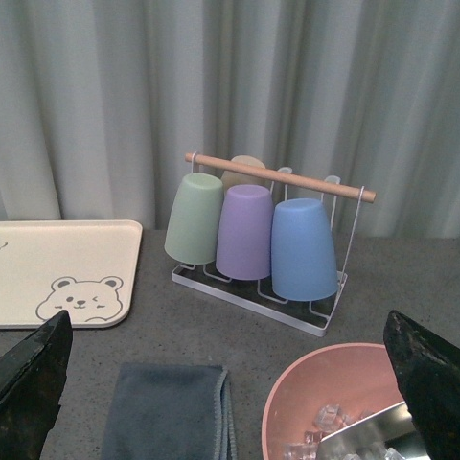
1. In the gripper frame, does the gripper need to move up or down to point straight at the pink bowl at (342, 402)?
down
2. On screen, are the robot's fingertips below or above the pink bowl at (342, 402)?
above
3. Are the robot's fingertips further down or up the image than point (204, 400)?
up
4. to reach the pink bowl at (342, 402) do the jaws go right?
yes
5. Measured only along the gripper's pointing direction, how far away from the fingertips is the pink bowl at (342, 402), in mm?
148 mm
